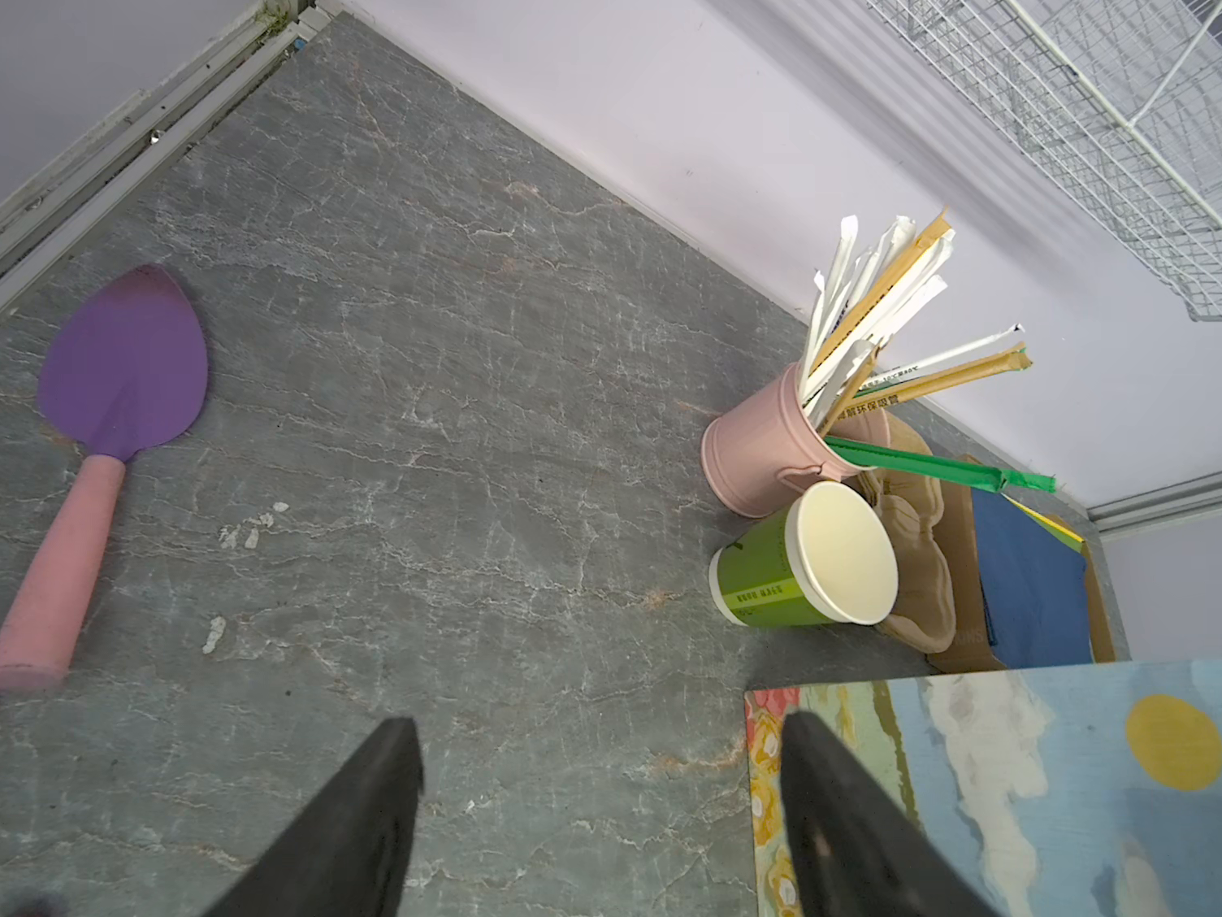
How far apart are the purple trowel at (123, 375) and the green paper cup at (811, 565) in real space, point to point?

41.1 centimeters

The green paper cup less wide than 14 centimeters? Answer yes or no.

yes

